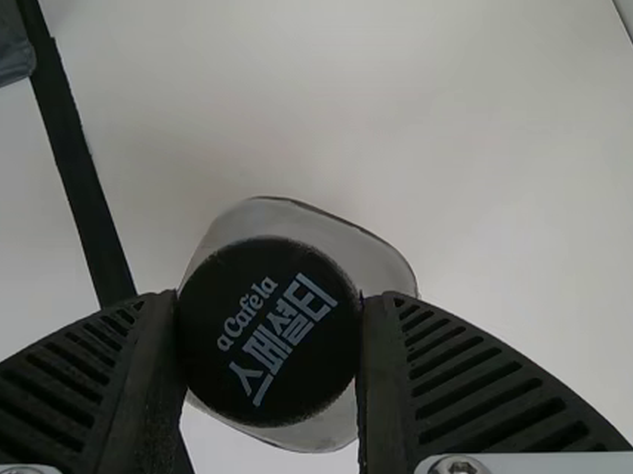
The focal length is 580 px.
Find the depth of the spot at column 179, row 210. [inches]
It's 12.1 inches away.
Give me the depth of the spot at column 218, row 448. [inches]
Around 11.2 inches.
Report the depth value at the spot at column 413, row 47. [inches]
About 12.9 inches from the camera.
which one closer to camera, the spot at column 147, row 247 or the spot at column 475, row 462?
It's the spot at column 475, row 462.
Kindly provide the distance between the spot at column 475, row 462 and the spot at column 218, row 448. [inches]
They're about 9.6 inches apart.
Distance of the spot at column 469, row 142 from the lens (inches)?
It's roughly 12.5 inches from the lens.
